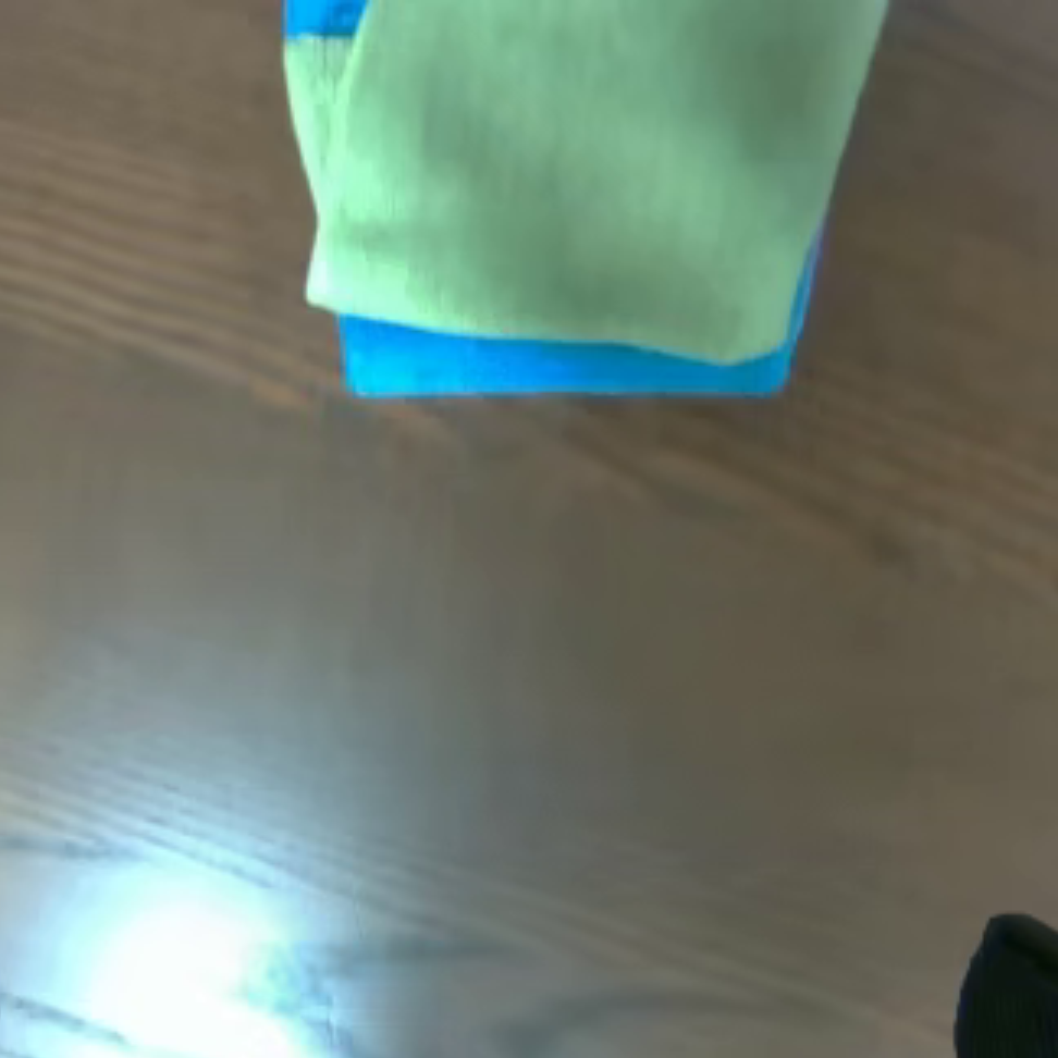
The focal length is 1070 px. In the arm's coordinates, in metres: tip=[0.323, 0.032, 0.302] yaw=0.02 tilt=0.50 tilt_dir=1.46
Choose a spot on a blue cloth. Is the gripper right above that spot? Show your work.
Blue cloth: pixel (403, 360)
Where the gripper would land: (402, 711)
Offset right in the picture: about -0.002 m
Offset up in the picture: about 0.121 m
Picture right, in the arm's axes = (cos(yaw), sin(yaw)) = (cos(0.02), sin(0.02)) = (1.000, 0.020)
Picture up, in the arm's axes = (-sin(yaw), cos(yaw)) = (-0.020, 1.000)
Move = offset right * picture right + offset up * picture up = -0.002 * (1.000, 0.020) + 0.121 * (-0.020, 1.000) = (-0.004, 0.121) m
Goal = tip + move = (0.323, 0.032) + (-0.004, 0.121) = (0.319, 0.153) m
Length of the move = sqrt((-0.004)^2 + 0.121^2) = 0.121 m
Lined up (within 0.02 m)? 0.121 >= 0.02, so no
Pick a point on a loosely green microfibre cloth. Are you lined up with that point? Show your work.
Loosely green microfibre cloth: pixel (576, 148)
Where the gripper would land: (402, 711)
Offset right in the picture: about 0.045 m
Offset up in the picture: about 0.167 m
Picture right, in the arm's axes = (cos(yaw), sin(yaw)) = (cos(0.02), sin(0.02)) = (1.000, 0.020)
Picture up, in the arm's axes = (-sin(yaw), cos(yaw)) = (-0.020, 1.000)
Move = offset right * picture right + offset up * picture up = 0.045 * (1.000, 0.020) + 0.167 * (-0.020, 1.000) = (0.042, 0.168) m
Goal = tip + move = (0.323, 0.032) + (0.042, 0.168) = (0.365, 0.200) m
Length of the move = sqrt(0.042^2 + 0.168^2) = 0.173 m
Lined up (within 0.02 m)? 0.173 >= 0.02, so no
